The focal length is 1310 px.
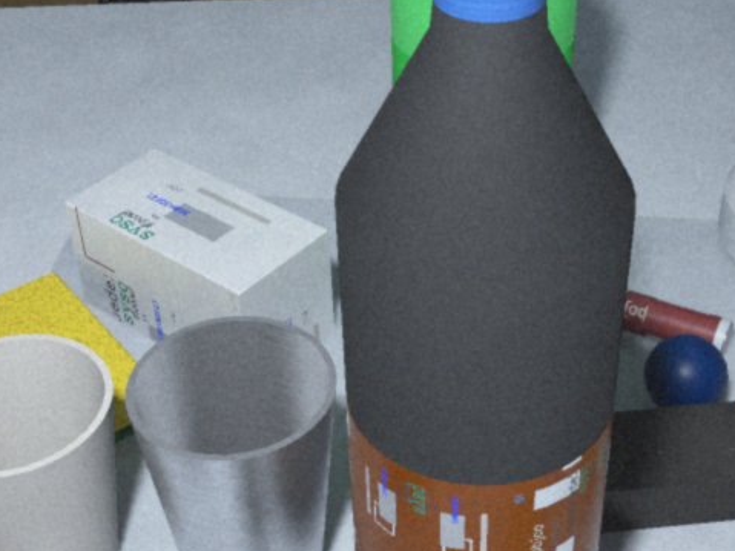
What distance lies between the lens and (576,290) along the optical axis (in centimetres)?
35.7

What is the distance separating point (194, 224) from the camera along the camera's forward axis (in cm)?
65.6

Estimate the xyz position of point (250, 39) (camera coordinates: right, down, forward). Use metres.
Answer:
(-0.085, -0.173, 0.953)

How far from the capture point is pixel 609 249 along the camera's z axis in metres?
0.358

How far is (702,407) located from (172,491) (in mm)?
252

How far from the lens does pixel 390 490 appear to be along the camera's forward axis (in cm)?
41.3

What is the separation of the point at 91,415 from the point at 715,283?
1.150 feet

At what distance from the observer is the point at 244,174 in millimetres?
813

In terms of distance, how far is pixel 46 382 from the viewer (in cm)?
55.6

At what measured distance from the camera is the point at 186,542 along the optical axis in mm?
518

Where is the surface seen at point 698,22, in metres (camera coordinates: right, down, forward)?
(0.243, -0.186, 0.952)

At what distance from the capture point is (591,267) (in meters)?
0.355

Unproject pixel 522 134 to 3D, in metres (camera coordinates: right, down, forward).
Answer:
(0.041, -0.037, 0.341)

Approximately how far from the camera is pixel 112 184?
68.7 centimetres
